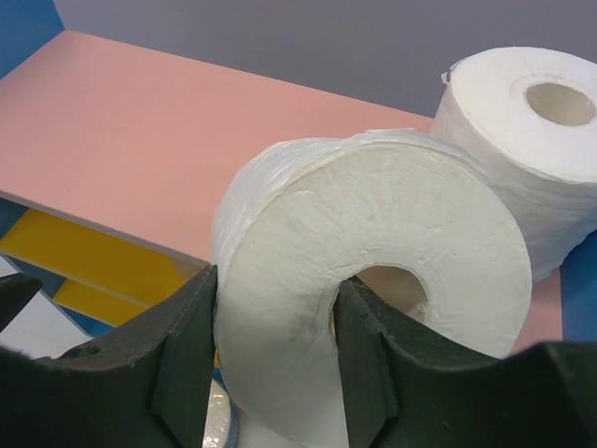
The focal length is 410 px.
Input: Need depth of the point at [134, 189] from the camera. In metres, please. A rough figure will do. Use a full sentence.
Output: Relative to the camera, the point at [134, 189] sits at a depth of 0.30 m.
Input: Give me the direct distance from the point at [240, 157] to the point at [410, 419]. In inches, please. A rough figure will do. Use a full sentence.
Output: The point at [410, 419] lies at a distance from the point at [240, 157] of about 11 in.
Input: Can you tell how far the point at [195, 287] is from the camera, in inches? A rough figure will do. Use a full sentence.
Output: In camera coordinates, the point at [195, 287] has a depth of 5 in.
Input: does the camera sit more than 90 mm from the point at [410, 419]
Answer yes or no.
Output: No.
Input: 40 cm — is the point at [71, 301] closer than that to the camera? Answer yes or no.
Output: No.
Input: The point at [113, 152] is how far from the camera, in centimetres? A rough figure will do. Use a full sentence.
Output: The z-distance from the camera to the point at [113, 152] is 32 cm.
